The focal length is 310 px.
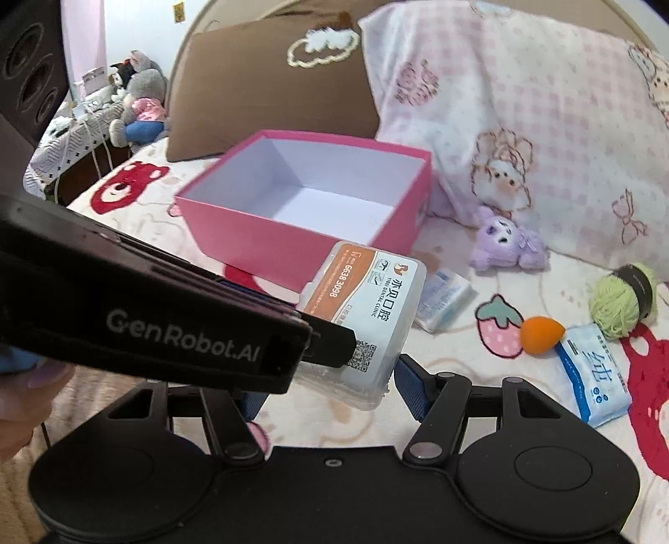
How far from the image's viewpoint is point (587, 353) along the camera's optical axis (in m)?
0.25

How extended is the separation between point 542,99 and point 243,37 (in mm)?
643

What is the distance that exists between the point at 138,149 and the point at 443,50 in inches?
46.17

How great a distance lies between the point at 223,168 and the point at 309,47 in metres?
0.31

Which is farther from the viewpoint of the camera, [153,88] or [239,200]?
[153,88]

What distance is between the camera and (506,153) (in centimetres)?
34.8

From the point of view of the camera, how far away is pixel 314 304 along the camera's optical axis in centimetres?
15.1

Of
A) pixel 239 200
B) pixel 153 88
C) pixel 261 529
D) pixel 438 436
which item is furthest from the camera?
pixel 153 88

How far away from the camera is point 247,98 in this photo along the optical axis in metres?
0.55

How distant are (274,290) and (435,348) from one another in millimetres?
207

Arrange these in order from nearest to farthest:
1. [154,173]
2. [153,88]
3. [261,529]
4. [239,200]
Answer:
[261,529] < [239,200] < [154,173] < [153,88]

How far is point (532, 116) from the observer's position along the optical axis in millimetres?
319

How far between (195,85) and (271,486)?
838mm

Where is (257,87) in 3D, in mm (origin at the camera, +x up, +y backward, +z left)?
(423, -534, 158)

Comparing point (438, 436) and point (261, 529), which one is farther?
point (438, 436)

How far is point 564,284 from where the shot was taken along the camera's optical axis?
0.33 meters

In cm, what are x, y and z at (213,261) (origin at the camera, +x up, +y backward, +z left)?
(4.2, -43.4, 17.7)

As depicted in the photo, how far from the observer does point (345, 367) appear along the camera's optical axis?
0.13 metres

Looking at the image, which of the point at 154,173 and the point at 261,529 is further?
the point at 154,173

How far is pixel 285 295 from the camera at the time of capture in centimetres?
38.0

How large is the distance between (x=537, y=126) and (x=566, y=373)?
1.077ft

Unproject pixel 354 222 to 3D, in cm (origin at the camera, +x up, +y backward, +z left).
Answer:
(10.0, -45.1, -3.1)

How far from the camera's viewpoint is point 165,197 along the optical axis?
570mm
